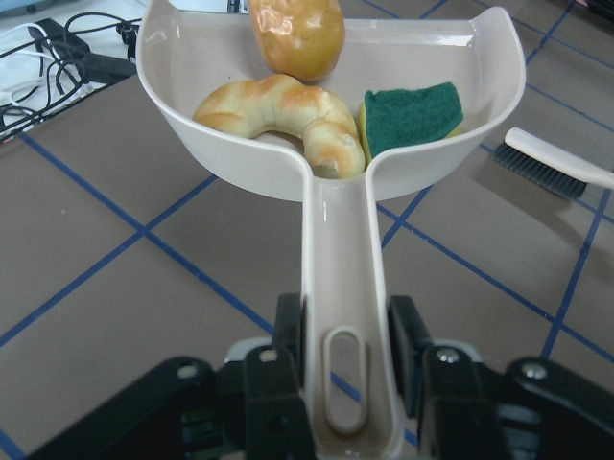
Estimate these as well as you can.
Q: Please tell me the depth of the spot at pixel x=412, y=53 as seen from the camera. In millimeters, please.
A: about 283 mm
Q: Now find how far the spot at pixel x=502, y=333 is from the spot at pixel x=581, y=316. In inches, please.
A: about 5.1 in
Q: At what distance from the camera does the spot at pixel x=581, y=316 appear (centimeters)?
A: about 59.2 cm
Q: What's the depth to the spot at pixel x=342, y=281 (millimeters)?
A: about 162 mm
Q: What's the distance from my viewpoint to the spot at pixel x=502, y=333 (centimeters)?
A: about 55.4 cm
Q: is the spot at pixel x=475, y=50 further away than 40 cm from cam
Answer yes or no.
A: no
